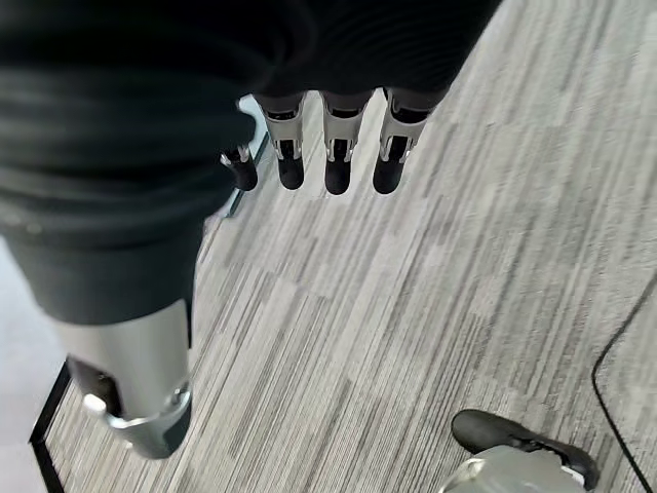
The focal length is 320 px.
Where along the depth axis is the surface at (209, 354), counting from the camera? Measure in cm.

About 90.9 cm.

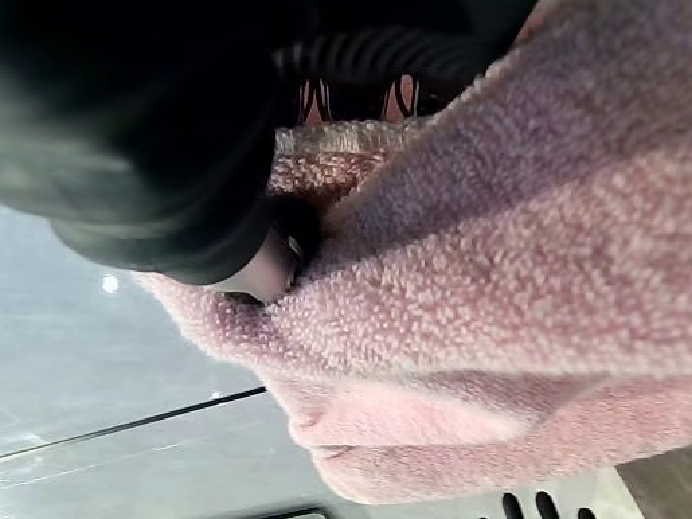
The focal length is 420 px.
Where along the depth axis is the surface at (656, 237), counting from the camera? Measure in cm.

About 11.0 cm.

